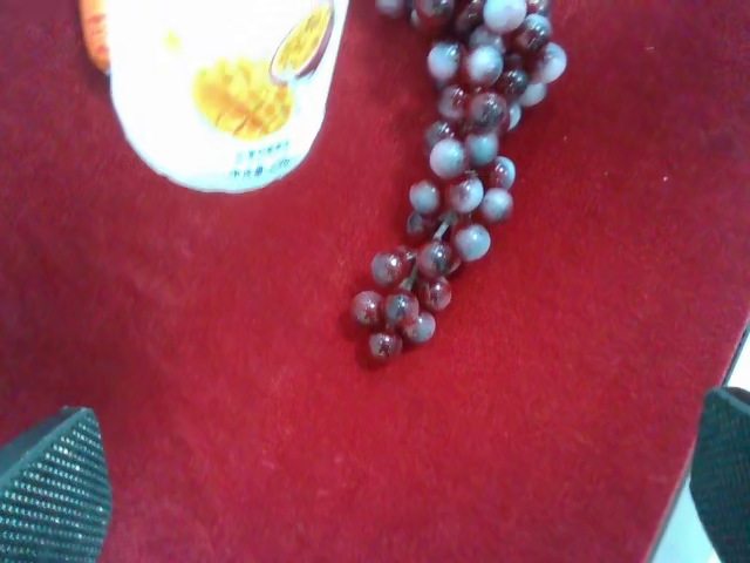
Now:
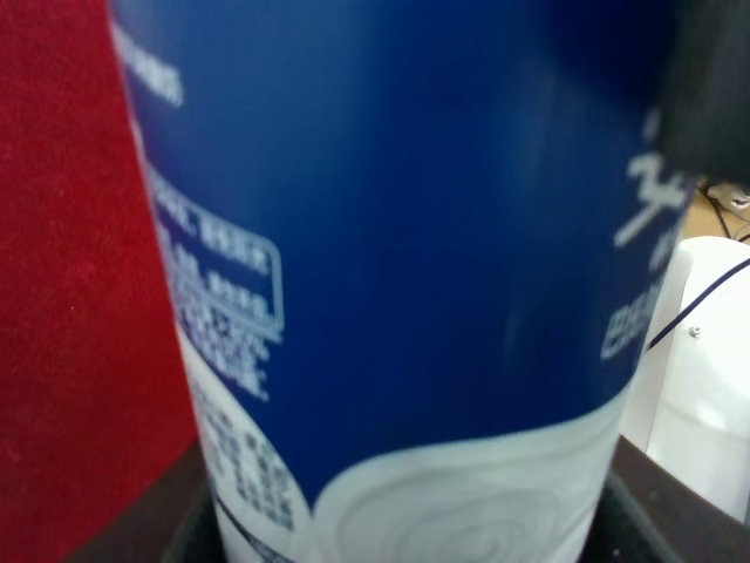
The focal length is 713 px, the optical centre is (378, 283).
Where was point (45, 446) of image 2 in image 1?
[213, 247]
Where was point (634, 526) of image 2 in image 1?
on the gripper
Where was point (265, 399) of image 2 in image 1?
moved
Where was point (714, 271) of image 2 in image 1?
out of view
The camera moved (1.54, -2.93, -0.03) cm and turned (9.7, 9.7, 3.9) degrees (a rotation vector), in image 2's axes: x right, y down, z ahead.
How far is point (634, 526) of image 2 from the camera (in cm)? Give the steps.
Match in image 1: it moves with the camera, so can't triangulate
Depth by eye ≈ 7.7 cm
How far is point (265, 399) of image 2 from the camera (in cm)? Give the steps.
Match in image 1: it moved, so can't triangulate
Depth by eye ≈ 6.6 cm
